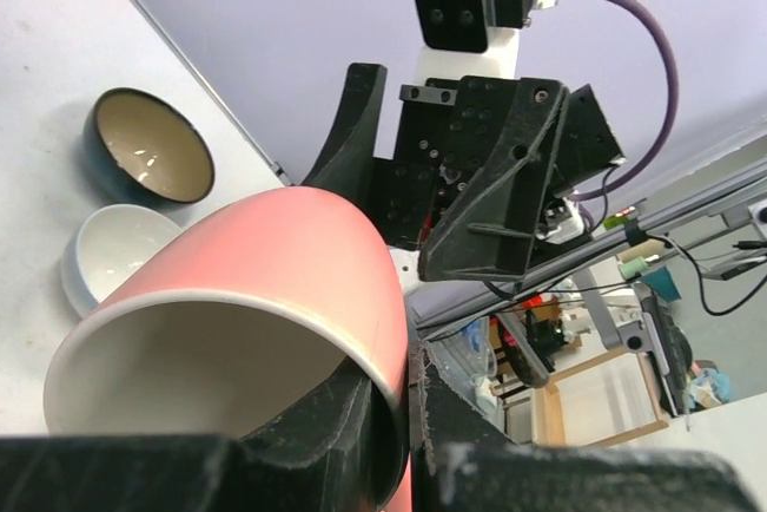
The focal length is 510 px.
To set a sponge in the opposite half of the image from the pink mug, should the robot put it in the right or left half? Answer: right
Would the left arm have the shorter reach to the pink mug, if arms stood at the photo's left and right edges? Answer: yes
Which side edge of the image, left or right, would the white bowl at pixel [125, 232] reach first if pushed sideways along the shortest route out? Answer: left
